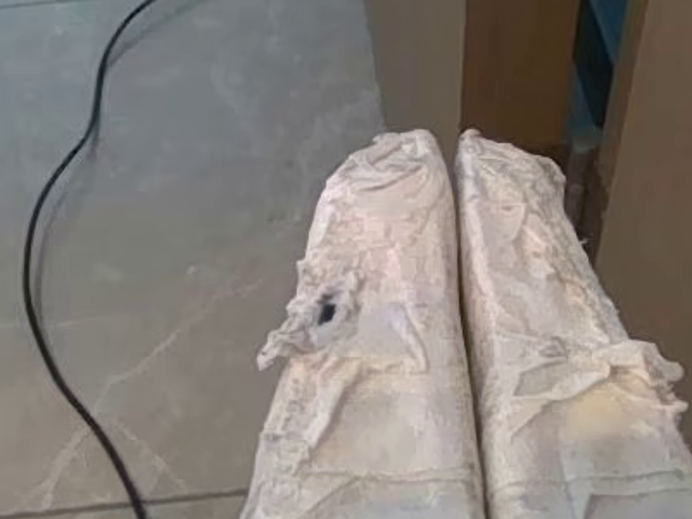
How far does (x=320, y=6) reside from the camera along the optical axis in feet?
3.940

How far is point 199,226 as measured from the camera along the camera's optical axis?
1.008m

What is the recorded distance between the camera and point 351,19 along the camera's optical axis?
3.878 ft

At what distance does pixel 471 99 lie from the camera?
567 mm

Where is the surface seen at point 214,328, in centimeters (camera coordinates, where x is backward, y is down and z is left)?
(-93.8, 5.6, 11.1)

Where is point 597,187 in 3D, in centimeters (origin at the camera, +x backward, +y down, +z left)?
(-59.1, -3.9, -13.2)

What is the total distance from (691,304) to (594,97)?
0.586 feet

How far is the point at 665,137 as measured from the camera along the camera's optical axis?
0.441m

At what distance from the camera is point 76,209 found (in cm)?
102.5

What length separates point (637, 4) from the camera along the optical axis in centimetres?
45.9

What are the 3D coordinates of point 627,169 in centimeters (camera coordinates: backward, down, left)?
(-49.9, -4.1, -12.5)

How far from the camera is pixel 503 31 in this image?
53.7 centimetres

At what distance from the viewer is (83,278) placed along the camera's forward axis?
97.5 centimetres
